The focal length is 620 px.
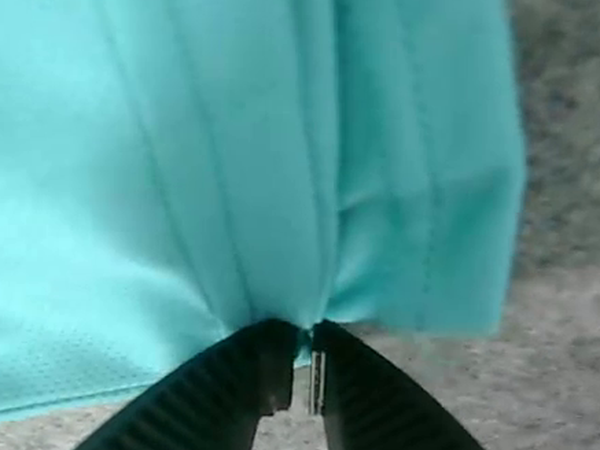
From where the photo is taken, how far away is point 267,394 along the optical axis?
11.7 cm

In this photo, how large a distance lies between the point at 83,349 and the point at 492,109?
92 millimetres

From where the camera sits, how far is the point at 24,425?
146 mm

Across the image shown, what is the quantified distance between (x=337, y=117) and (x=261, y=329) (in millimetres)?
48

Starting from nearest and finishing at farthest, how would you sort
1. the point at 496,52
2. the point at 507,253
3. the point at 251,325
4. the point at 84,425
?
1. the point at 496,52
2. the point at 507,253
3. the point at 251,325
4. the point at 84,425

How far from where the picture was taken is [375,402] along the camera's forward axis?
0.101m

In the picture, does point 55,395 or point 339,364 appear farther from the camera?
point 55,395

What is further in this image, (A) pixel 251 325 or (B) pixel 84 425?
(B) pixel 84 425

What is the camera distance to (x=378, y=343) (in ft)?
0.381

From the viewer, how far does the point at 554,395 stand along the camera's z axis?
0.125m

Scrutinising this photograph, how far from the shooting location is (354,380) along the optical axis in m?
0.106

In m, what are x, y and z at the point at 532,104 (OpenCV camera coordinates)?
(0.030, -0.016, 0.080)

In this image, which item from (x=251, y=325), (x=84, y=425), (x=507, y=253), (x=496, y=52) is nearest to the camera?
(x=496, y=52)

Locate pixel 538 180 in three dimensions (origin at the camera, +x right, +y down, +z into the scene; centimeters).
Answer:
(3.4, -0.6, 8.8)

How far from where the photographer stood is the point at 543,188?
0.089 meters

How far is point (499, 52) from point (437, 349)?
6.1 centimetres

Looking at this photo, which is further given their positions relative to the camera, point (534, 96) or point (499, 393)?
point (499, 393)

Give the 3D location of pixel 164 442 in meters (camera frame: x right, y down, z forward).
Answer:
(-0.020, 0.032, 0.093)

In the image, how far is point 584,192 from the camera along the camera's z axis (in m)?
0.089

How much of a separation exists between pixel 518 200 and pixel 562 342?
38 mm

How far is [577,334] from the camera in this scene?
0.111 m

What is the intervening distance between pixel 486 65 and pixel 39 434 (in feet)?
0.437

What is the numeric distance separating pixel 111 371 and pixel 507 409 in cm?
8.3
